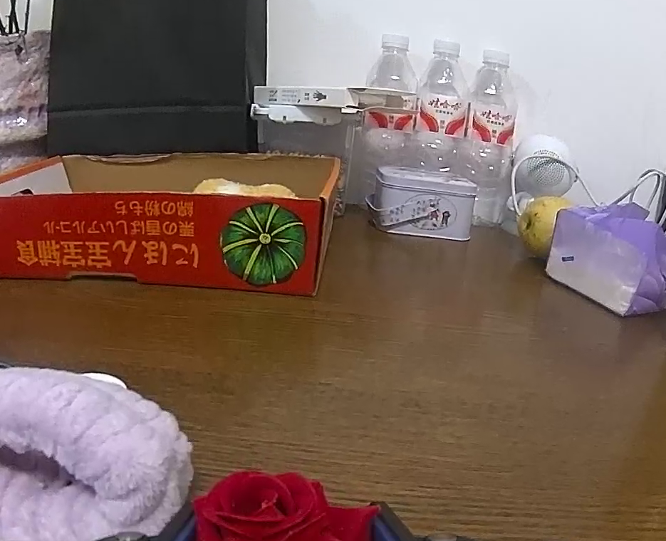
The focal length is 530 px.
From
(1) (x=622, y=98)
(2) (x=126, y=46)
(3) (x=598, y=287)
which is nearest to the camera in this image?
(3) (x=598, y=287)

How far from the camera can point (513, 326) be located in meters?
0.362

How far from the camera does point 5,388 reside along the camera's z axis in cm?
13.4

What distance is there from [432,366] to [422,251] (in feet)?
0.749

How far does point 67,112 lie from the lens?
22.11 inches

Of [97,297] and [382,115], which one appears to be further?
[382,115]

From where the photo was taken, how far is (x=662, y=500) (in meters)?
0.197

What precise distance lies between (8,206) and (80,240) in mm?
67

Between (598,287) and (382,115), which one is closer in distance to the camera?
(598,287)

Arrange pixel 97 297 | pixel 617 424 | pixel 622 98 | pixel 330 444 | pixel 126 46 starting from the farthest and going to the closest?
pixel 622 98 → pixel 126 46 → pixel 97 297 → pixel 617 424 → pixel 330 444

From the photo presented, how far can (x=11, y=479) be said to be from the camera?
13.6 cm

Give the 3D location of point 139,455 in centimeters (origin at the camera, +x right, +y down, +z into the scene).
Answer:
(-5.2, 4.9, 12.9)

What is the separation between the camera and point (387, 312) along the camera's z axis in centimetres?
35.8

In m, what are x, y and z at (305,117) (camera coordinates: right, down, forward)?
(-0.027, -0.164, 0.549)

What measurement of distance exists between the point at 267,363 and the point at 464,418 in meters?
0.108

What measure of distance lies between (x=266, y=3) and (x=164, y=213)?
1.253ft

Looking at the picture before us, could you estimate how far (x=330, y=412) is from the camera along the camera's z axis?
24.2 centimetres

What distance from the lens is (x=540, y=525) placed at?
0.181m

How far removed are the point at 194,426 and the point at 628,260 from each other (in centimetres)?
37.3

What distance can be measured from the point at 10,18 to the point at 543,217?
0.644m

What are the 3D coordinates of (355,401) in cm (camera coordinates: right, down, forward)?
(1.1, 6.4, 25.3)

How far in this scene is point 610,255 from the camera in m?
0.418

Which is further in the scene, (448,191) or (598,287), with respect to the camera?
(448,191)
